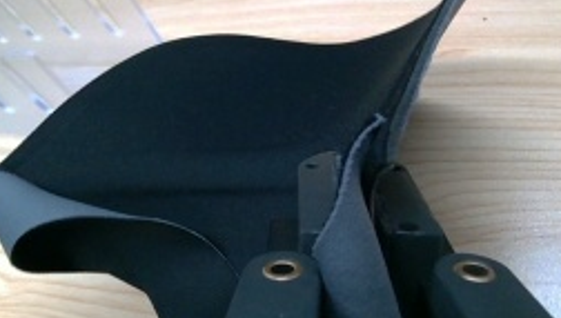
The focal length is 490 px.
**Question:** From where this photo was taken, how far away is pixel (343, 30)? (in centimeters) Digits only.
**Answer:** 27.1

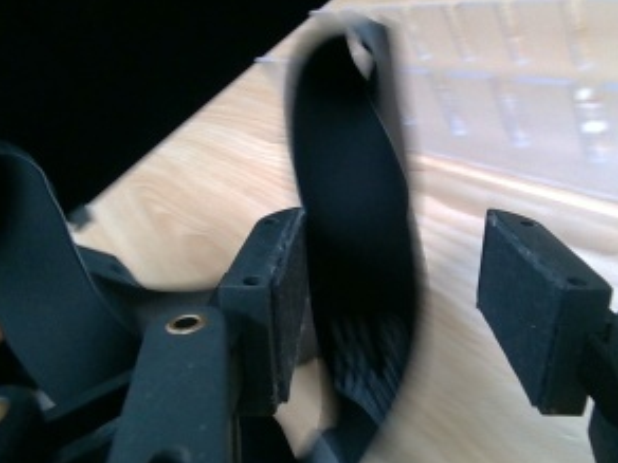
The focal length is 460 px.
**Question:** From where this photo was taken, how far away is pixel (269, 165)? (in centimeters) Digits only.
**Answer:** 38.5

